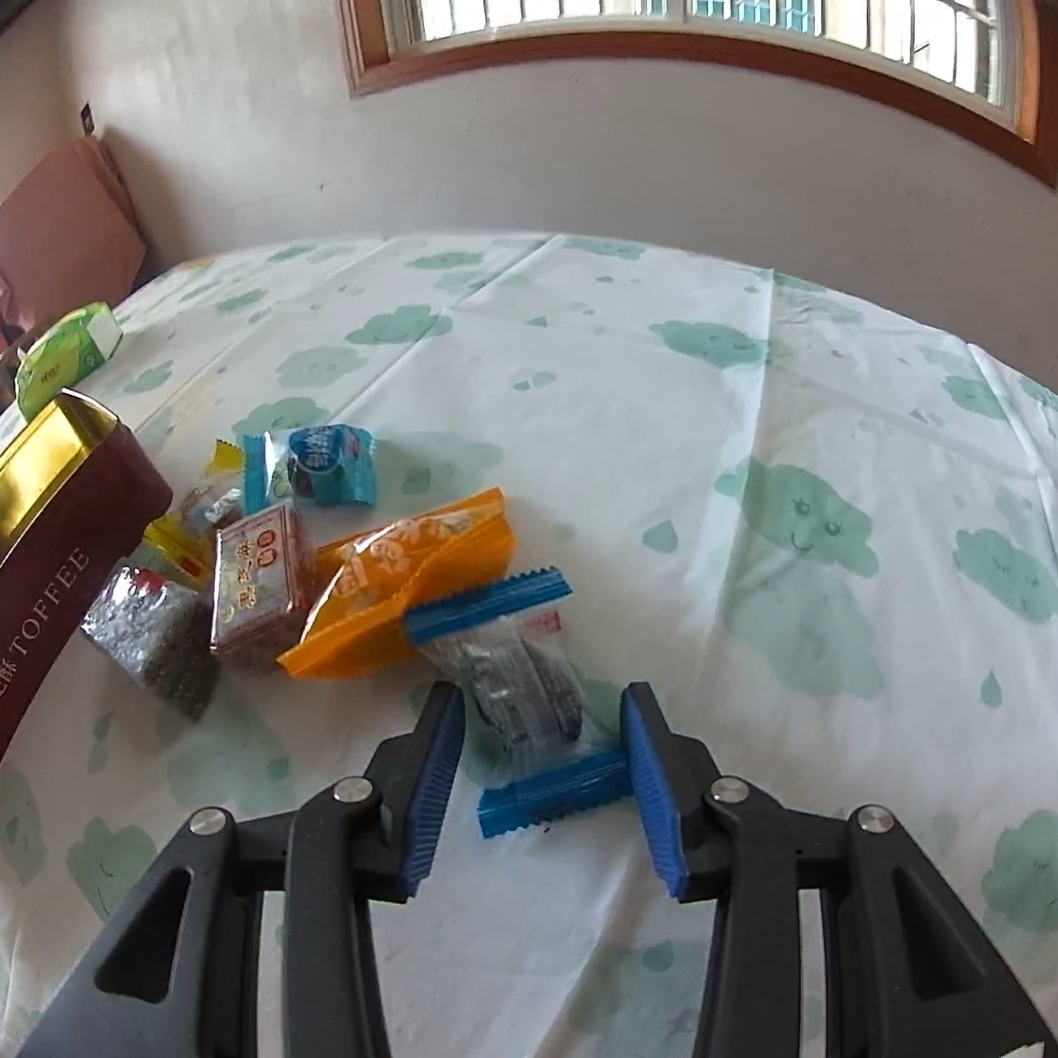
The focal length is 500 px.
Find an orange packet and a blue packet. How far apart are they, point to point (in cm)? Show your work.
Orange packet: pixel (451, 548), depth ≈ 12.2 cm
Blue packet: pixel (311, 465), depth ≈ 16.6 cm
Difference in the image plane ≈ 6.9 cm
Depth difference = 16.6 - 12.2 = 4.4 cm
Straight-line distance = sqrt(difference in the image plane^2 + depth difference^2) = sqrt(6.9^2 + 4.4^2) = 8.2 cm
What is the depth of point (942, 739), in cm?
10.8
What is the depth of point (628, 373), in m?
0.22
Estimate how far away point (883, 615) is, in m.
0.14
